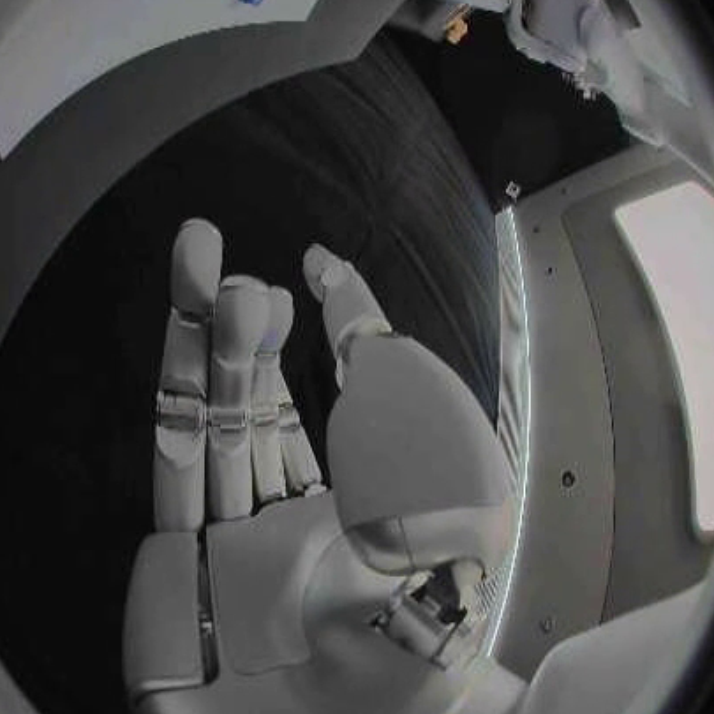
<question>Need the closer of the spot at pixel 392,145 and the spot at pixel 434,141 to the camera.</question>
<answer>Going with the spot at pixel 392,145.</answer>
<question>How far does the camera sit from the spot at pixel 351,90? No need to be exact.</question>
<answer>I'd say 1.0m.</answer>
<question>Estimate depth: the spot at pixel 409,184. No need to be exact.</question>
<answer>1.2m, roughly.</answer>
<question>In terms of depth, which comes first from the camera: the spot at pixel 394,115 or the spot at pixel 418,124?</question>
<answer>The spot at pixel 394,115, I think.</answer>
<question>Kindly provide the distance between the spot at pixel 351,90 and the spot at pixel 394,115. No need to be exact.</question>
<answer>Just about 0.4m.</answer>
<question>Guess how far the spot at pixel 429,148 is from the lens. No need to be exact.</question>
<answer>1.5m, roughly.</answer>
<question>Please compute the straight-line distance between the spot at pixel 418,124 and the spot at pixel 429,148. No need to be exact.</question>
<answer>I get 0.2m.</answer>
